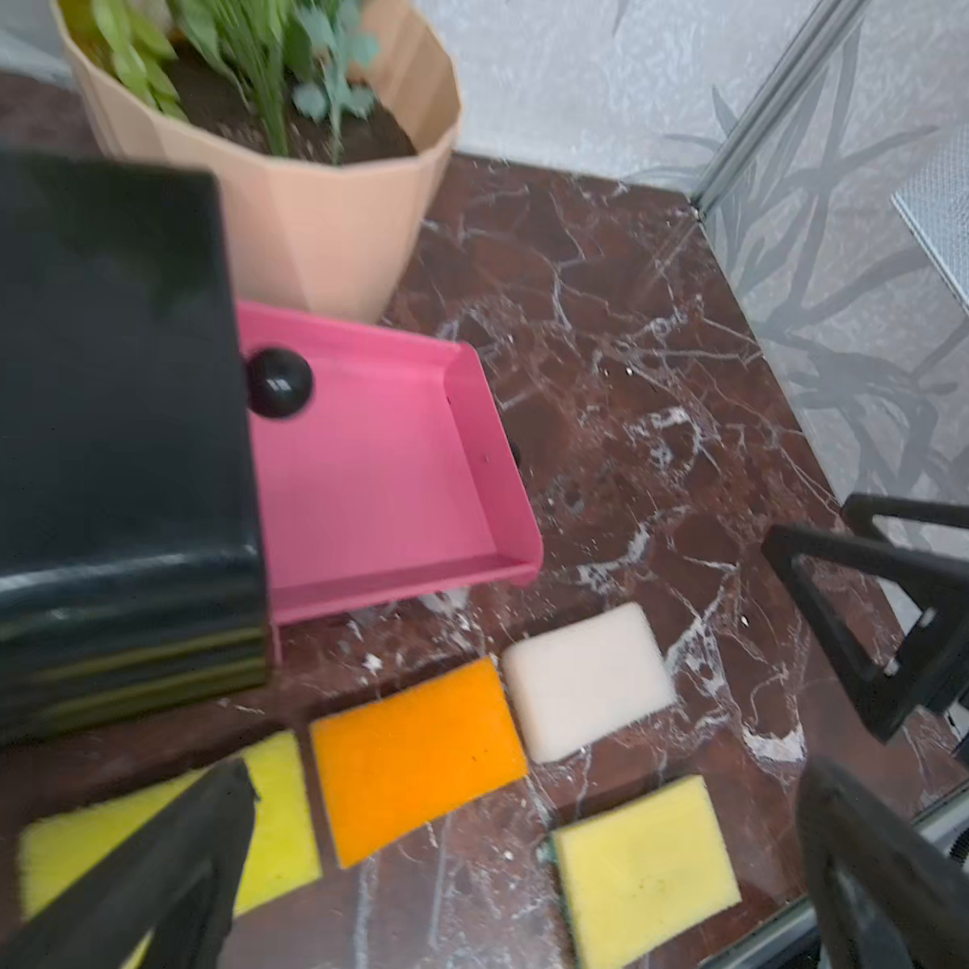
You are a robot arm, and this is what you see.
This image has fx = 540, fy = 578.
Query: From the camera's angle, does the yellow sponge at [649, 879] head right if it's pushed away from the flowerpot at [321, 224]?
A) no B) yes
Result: B
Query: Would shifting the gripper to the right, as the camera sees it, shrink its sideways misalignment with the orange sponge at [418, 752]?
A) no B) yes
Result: A
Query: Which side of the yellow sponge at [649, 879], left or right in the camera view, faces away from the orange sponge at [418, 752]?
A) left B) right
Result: B
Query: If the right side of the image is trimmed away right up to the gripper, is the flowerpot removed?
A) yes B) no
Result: B
